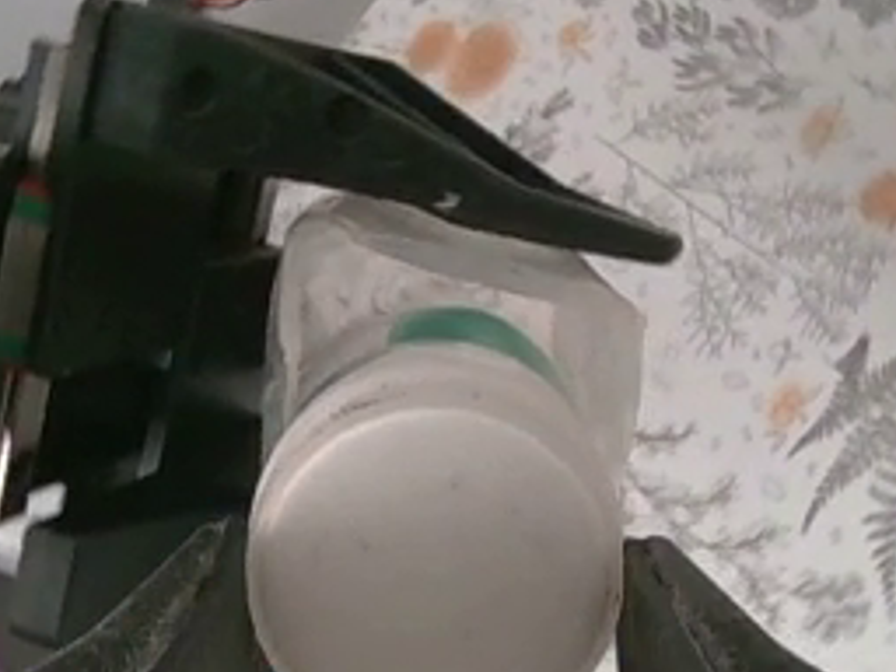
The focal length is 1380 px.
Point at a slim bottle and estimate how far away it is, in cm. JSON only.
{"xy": [446, 369], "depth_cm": 14.2}
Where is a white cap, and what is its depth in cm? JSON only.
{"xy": [439, 505], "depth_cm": 13.4}
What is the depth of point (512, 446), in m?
0.13
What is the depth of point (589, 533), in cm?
13.5
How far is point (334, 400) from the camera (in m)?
0.14
